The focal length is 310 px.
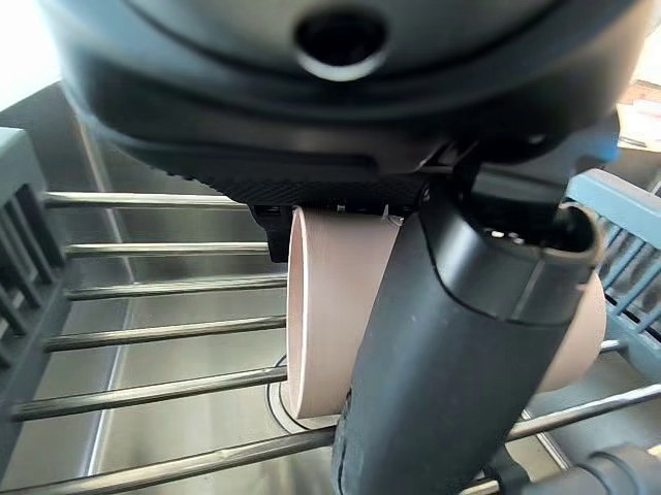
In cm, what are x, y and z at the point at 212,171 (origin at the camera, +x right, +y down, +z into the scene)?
(-2.5, -1.7, 6.0)

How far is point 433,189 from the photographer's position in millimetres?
63

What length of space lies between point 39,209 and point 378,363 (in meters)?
0.178

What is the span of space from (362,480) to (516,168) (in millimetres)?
83

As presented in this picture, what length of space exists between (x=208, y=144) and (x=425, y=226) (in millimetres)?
41

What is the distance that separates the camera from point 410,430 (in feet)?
0.221

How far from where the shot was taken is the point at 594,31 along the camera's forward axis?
0.039 metres

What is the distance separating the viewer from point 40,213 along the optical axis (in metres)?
0.149

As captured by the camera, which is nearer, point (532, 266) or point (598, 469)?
point (532, 266)

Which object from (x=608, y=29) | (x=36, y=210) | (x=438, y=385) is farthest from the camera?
(x=36, y=210)

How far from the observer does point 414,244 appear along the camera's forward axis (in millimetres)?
62

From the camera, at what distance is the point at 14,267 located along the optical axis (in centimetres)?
13.3

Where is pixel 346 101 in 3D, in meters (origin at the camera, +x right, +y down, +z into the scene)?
(0.000, -0.023, 0.046)

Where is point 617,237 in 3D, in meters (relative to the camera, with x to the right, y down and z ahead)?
(0.179, -0.014, 0.204)

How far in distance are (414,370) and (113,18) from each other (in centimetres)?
7.2

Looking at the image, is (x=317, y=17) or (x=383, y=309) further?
(x=383, y=309)

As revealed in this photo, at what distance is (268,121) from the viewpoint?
0.156 feet

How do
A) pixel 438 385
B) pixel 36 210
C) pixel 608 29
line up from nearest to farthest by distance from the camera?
1. pixel 608 29
2. pixel 438 385
3. pixel 36 210

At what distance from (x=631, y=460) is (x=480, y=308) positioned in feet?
0.329

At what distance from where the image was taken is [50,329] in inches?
5.73

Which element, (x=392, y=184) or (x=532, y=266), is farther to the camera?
(x=392, y=184)

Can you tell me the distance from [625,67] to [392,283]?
0.050m

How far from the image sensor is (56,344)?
14.4 centimetres
